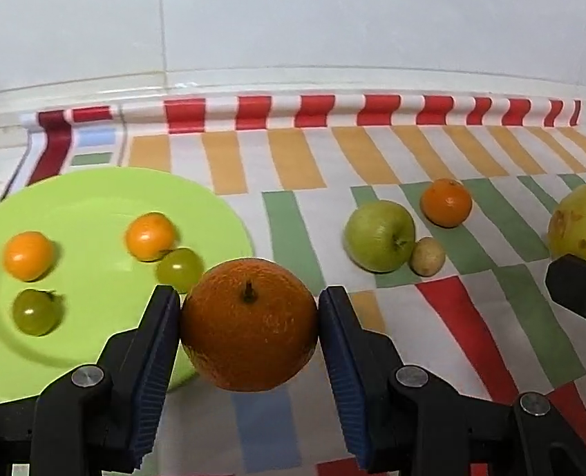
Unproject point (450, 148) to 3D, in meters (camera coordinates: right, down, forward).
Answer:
(0.175, -0.094, 0.438)

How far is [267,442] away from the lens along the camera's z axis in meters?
0.20

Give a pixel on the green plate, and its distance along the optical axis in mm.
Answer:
(88, 204), 309 mm

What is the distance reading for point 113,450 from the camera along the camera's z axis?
2.56 inches

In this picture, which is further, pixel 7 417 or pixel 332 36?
pixel 332 36

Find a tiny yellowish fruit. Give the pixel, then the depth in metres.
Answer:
(427, 257), 0.282 metres

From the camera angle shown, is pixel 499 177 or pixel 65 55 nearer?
pixel 65 55

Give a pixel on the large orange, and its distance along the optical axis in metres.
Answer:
(249, 325), 0.105 metres

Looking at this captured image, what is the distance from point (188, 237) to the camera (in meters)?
0.29

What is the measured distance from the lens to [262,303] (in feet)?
0.36

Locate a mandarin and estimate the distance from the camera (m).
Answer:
[446,202], 0.323 m

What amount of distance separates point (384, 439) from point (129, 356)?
0.180 ft

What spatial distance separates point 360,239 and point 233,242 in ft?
0.28

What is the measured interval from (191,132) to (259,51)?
11.0 cm

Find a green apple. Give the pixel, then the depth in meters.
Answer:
(380,235), 0.268 meters

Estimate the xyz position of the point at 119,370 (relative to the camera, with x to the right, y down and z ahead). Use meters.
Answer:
(-0.036, 0.029, 0.082)

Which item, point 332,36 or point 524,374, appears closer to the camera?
point 524,374

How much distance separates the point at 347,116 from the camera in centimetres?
44.7

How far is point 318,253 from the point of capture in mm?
305

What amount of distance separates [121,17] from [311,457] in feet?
1.29

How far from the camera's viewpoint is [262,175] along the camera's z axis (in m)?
0.37

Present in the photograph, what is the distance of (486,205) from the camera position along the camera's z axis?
1.197ft
